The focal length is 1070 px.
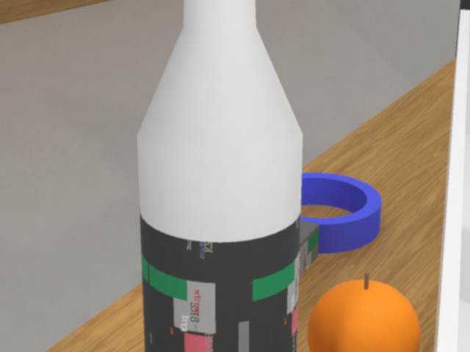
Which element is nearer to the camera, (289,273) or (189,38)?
(189,38)

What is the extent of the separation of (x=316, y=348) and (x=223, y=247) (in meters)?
0.164

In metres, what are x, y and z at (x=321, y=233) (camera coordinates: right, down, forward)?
(0.063, 0.042, 0.780)

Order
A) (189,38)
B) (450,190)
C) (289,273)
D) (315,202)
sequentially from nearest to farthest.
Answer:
(189,38) → (289,273) → (450,190) → (315,202)

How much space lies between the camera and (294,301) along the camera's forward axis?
0.508m

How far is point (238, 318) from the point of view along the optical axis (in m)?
0.486

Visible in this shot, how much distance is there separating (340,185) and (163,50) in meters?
3.003

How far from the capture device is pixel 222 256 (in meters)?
0.472

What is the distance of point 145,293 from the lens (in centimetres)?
50.7

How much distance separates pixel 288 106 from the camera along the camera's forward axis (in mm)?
479

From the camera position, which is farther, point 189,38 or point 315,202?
point 315,202

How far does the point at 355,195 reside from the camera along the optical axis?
0.845 m

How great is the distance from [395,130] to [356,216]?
25.4 cm

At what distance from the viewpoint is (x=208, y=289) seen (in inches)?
18.86

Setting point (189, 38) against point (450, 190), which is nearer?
point (189, 38)

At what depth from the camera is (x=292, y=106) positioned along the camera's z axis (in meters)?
3.254

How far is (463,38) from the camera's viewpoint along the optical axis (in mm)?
883

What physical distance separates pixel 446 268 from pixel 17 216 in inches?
83.03

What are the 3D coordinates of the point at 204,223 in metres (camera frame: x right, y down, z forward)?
(-0.013, 0.021, 0.466)

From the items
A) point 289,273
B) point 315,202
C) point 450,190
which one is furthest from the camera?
point 315,202

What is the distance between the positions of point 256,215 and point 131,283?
178.6cm

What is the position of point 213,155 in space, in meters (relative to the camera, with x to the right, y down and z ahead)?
(-0.009, -0.009, 0.456)

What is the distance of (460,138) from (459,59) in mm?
175
